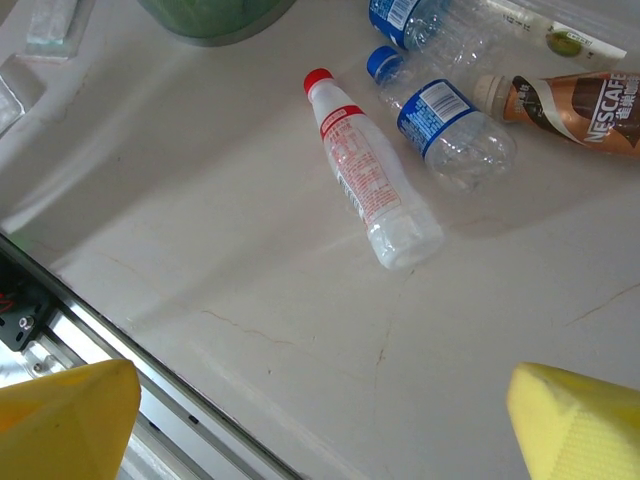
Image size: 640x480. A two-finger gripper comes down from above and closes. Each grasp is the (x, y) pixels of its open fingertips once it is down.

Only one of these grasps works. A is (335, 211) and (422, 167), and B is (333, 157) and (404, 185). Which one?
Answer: A

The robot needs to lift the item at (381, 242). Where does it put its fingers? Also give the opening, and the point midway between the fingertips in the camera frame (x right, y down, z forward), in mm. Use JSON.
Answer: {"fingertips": [[322, 177], [398, 136]], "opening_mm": 74, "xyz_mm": [37, -72, 344]}

